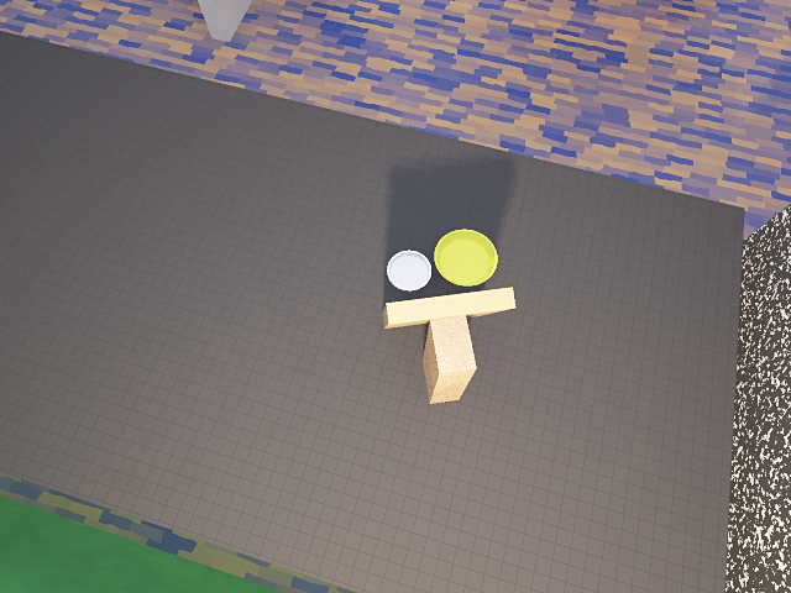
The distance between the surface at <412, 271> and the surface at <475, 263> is 4.2 inches.
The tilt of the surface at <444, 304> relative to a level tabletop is 18 deg.
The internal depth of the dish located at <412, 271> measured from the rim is 0.4 inches.
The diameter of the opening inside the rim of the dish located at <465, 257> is 3.8 inches.
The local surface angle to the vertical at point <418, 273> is 90 deg.
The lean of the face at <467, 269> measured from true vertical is 90 deg.
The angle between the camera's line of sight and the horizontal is 68 deg.
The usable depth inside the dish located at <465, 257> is 0.6 inches.
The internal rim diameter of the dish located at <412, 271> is 2.6 inches.
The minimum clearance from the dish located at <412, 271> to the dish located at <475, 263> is 0.3 inches.
